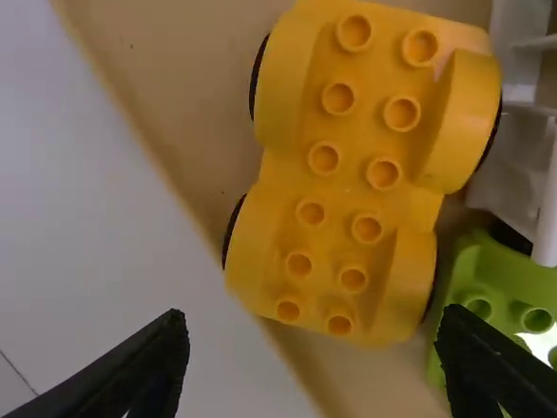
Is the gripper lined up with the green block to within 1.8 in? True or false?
false
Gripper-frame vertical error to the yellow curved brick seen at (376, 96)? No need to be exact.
In the gripper's own frame, the vertical correction needed to align with the yellow curved brick seen at (376, 96) is 2 in up.
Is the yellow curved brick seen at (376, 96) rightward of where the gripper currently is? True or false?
true
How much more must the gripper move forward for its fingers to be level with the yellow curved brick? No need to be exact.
The axial distance from the jaws to the yellow curved brick is 1 in.
